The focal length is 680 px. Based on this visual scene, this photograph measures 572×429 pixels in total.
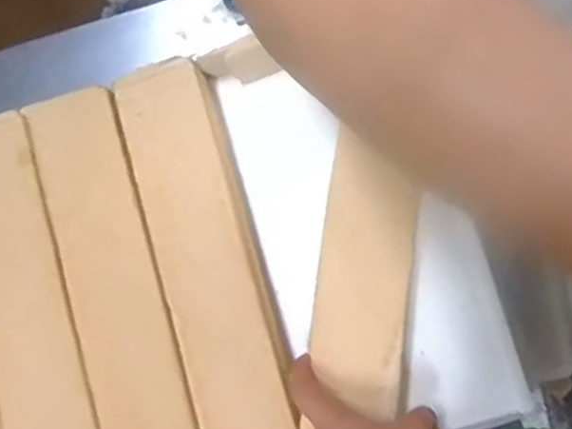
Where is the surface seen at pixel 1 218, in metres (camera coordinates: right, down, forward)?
(-0.232, 0.002, 0.573)

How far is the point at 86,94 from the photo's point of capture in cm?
58.2

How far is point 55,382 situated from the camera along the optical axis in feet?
1.800

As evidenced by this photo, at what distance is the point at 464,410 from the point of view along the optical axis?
0.552 metres

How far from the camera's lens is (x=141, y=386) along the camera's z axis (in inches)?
21.30

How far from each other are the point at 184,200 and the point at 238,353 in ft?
0.429

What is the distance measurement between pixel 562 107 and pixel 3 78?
571mm

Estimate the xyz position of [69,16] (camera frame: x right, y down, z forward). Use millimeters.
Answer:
(-504, -465, 1618)

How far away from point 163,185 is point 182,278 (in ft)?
0.259

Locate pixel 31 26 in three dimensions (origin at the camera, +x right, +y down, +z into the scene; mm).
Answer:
(-584, -436, 1599)

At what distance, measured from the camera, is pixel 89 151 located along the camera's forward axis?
577 millimetres

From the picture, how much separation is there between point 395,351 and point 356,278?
0.063m

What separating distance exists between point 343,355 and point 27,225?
0.908 ft

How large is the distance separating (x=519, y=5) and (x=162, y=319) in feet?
1.349

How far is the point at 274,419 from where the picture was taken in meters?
0.526

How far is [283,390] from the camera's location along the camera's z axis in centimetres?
53.2

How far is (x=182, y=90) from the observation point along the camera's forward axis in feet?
1.879

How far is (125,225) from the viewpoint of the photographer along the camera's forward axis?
564mm
